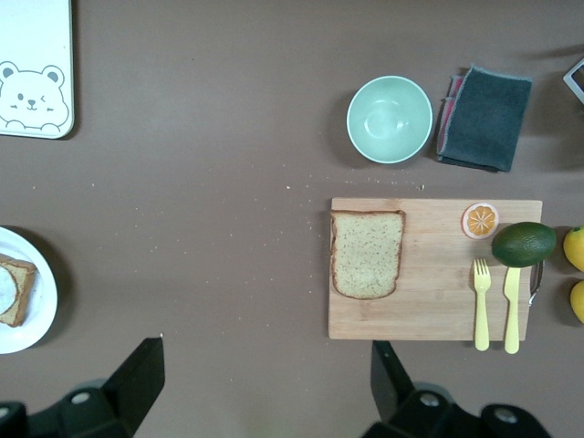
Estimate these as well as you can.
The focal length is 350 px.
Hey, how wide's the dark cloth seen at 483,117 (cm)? 12cm
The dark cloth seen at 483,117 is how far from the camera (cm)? 53cm
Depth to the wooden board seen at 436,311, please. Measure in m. 0.58m
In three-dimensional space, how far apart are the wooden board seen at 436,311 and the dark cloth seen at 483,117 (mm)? 314mm
